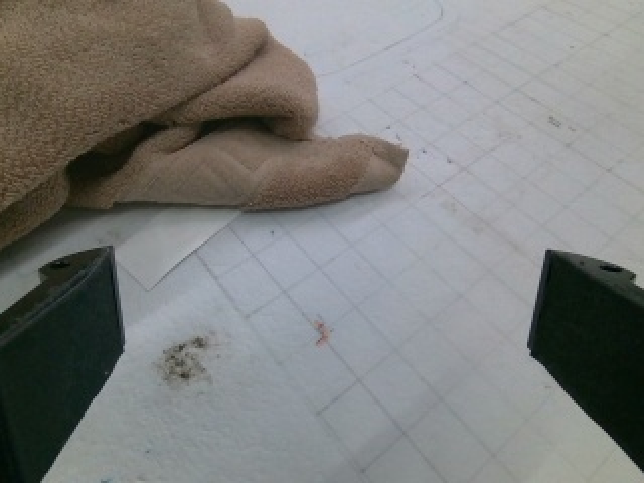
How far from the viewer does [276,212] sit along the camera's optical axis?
0.699 ft

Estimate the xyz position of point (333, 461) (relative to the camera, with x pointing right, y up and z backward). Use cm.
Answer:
(0.4, -7.7, -15.2)

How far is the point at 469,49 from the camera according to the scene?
311mm

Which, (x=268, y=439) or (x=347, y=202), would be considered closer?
(x=268, y=439)

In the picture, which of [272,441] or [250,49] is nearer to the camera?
[272,441]

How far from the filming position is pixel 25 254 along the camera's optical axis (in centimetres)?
18.8

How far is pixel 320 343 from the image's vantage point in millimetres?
177

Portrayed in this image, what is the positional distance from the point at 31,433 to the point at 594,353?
9.7 centimetres

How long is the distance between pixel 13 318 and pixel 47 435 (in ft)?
0.063

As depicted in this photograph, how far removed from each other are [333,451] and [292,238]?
0.093m

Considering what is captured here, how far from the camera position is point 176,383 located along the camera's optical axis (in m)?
0.162

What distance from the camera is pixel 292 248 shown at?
0.662 feet

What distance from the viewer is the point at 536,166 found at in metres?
0.246

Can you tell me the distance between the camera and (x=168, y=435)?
15.1cm

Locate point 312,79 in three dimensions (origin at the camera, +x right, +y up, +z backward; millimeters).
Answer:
(-6, 90, -244)

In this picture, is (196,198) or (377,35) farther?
(377,35)

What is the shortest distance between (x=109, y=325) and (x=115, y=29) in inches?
5.41

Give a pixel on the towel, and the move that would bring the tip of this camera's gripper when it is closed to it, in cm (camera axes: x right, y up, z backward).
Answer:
[57,121], offset (-9.9, 5.3, -4.2)
